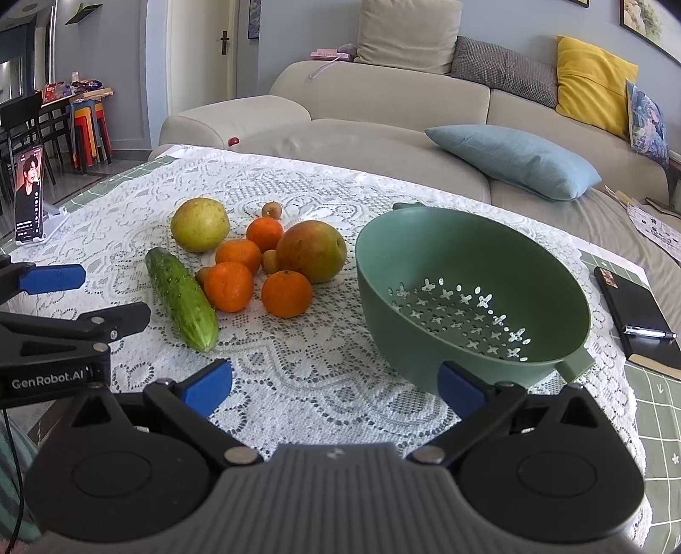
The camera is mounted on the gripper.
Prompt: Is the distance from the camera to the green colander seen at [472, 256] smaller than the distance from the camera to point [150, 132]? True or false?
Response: True.

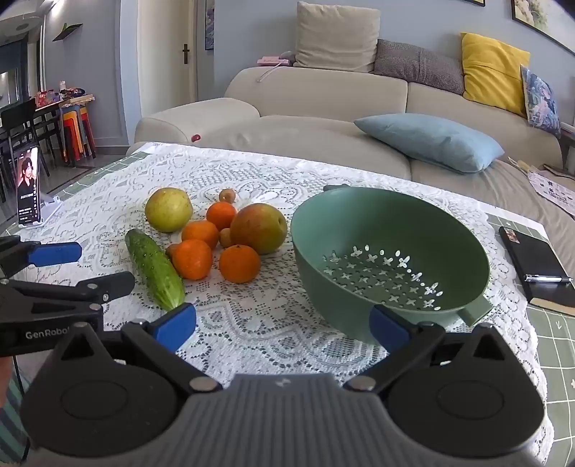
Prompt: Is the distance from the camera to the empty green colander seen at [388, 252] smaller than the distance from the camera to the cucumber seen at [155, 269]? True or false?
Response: False.

